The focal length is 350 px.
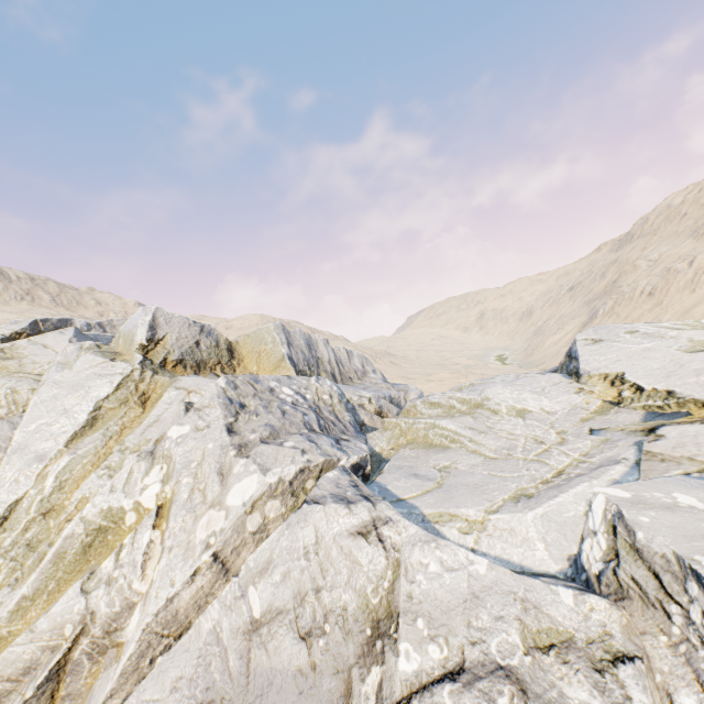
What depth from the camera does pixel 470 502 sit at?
7883mm

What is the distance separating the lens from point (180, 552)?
21.8ft

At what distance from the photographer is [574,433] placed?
941 cm

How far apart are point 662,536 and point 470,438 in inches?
286

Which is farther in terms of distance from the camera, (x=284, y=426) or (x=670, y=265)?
(x=670, y=265)

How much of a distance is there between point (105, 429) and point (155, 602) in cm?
1077

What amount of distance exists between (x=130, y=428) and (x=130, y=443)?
152cm

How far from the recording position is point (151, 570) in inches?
274

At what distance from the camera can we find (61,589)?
8.00 meters

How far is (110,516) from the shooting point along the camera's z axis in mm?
8078

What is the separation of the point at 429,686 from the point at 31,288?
343 feet

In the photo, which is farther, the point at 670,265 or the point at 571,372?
the point at 670,265

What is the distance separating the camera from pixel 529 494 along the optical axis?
764 cm

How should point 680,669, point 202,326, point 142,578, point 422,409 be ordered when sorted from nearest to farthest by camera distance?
point 680,669
point 142,578
point 422,409
point 202,326

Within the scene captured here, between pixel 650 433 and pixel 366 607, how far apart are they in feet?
25.1

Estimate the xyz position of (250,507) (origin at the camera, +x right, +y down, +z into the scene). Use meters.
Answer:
(-2.01, 3.07, 6.95)

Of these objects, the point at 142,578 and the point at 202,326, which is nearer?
the point at 142,578

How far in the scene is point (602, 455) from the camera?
817 cm

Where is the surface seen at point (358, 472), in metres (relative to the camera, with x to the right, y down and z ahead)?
(0.18, 3.67, 10.71)

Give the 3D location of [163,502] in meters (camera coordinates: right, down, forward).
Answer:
(-4.26, 3.39, 7.94)

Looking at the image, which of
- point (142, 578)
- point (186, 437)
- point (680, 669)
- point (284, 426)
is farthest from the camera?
point (284, 426)

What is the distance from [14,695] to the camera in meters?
6.62

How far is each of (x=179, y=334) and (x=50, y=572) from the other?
39.3ft
